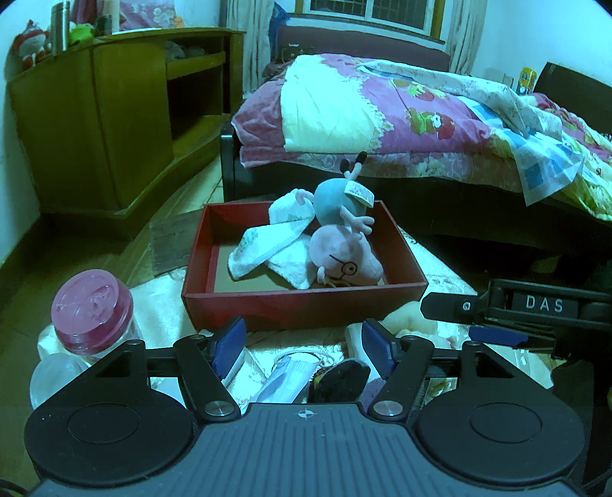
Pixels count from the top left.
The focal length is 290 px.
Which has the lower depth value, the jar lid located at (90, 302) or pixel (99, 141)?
the jar lid located at (90, 302)

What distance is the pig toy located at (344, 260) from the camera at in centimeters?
36.5 cm

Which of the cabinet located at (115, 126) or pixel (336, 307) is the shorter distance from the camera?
pixel (336, 307)

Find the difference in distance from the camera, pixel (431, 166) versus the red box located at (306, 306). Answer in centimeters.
23.5 cm

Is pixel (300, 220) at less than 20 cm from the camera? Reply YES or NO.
NO

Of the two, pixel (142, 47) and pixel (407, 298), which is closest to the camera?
pixel (407, 298)

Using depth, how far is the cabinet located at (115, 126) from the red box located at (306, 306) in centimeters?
70.6 cm

